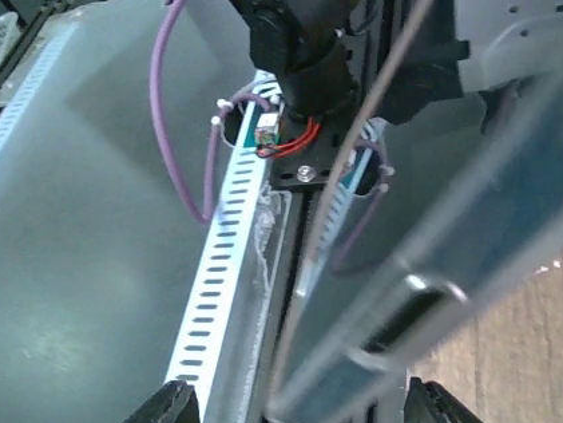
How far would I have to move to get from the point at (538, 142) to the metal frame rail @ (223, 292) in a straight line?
376 millimeters.

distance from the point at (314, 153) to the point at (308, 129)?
26 millimeters.

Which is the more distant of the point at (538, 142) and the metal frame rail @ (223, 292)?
The metal frame rail @ (223, 292).

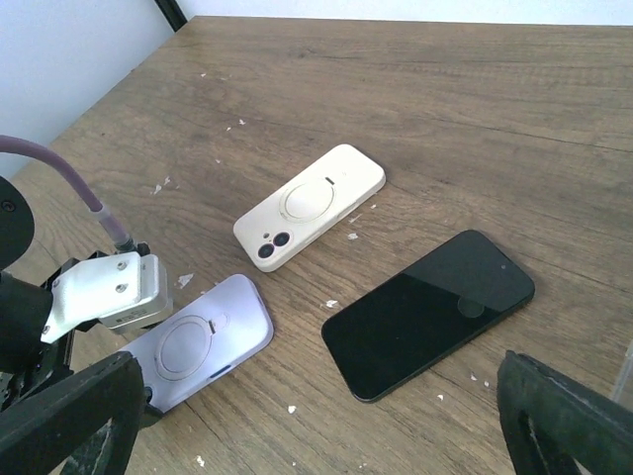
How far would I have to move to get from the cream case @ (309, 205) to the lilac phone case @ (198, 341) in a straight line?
158 millimeters.

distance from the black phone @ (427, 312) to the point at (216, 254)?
218 millimeters.

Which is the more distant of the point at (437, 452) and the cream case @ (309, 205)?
The cream case @ (309, 205).

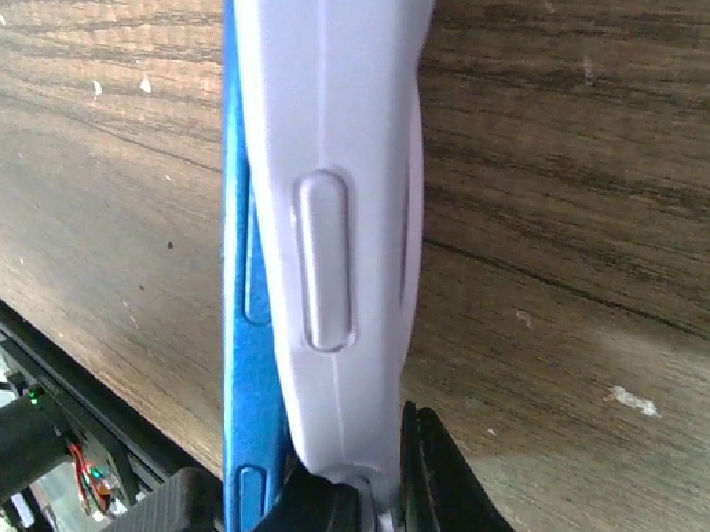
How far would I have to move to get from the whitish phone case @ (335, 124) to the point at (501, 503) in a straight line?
131 millimeters.

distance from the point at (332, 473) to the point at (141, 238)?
176 millimeters.

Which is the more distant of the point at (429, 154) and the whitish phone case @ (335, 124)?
The point at (429, 154).

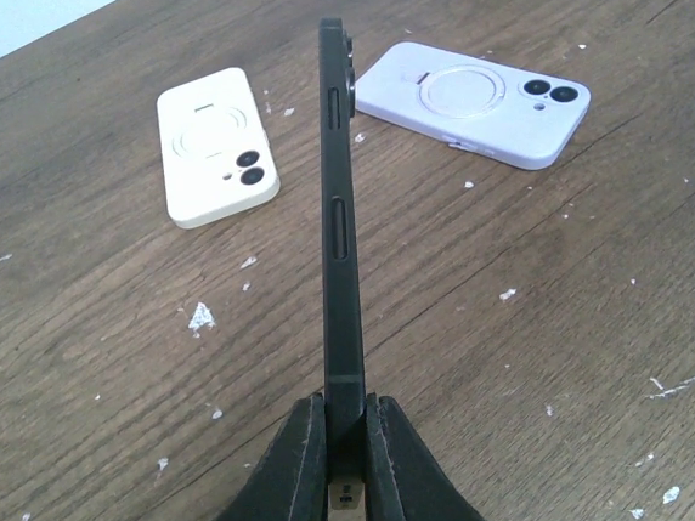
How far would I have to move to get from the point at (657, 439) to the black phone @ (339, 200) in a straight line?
181 millimeters.

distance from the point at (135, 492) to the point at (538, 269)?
228 millimeters.

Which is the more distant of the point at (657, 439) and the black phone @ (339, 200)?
The point at (657, 439).

